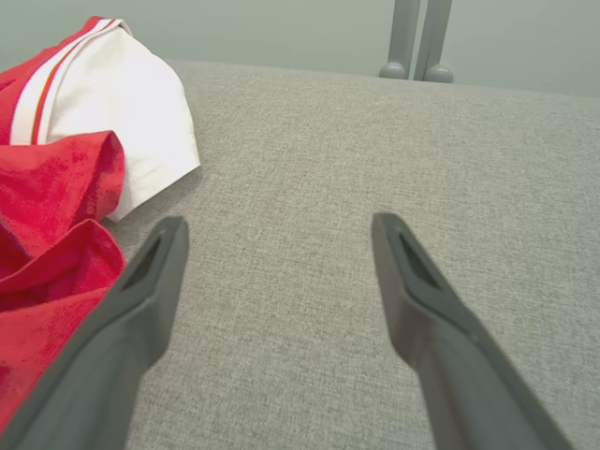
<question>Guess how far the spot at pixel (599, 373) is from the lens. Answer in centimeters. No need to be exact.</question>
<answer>The depth is 21 centimeters.</answer>
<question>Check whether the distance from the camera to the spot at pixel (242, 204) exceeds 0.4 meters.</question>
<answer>No.</answer>
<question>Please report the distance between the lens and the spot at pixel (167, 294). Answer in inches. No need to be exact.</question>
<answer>Around 4 inches.</answer>
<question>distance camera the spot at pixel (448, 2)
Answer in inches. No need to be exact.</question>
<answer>It's roughly 25 inches from the lens.</answer>
